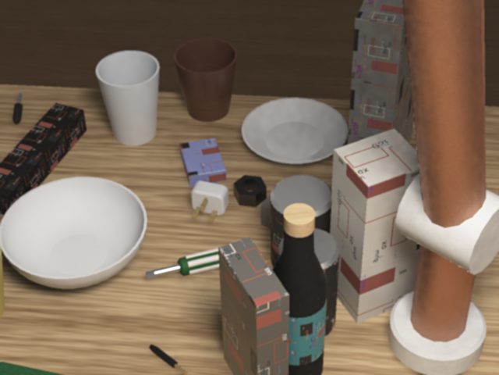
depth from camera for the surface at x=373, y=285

1.134 meters

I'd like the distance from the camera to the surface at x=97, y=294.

1.206 meters

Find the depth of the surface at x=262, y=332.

0.983 meters

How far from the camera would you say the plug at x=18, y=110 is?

1.461 meters

